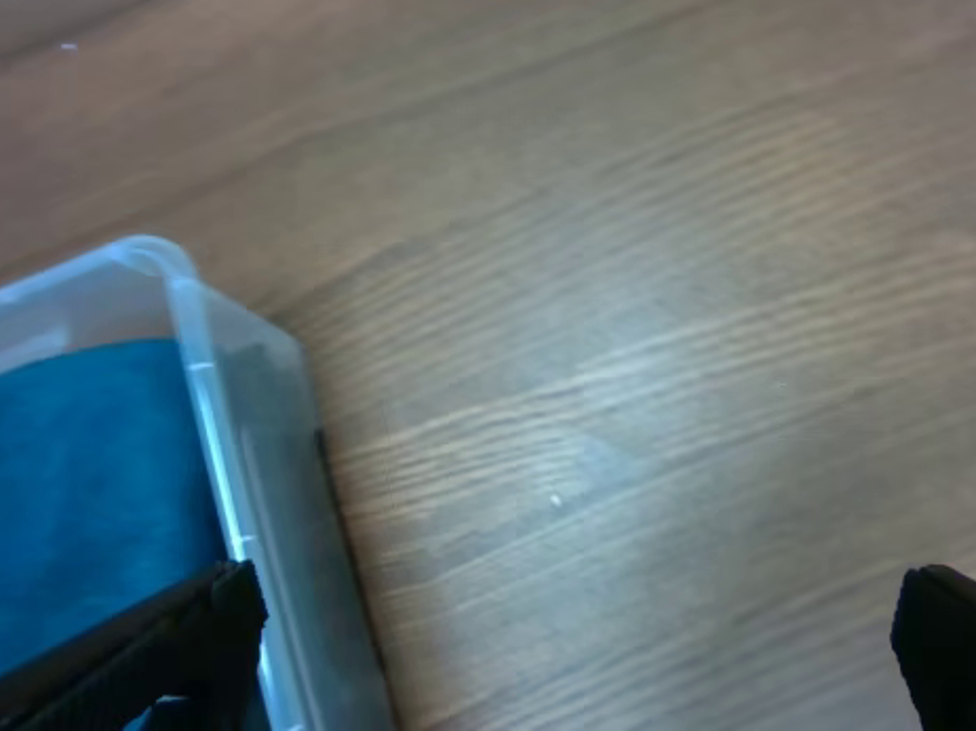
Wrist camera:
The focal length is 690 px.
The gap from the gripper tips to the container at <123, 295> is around 35.4 cm.
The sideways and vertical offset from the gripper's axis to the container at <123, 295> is 23.8 cm left and 5.0 cm down.
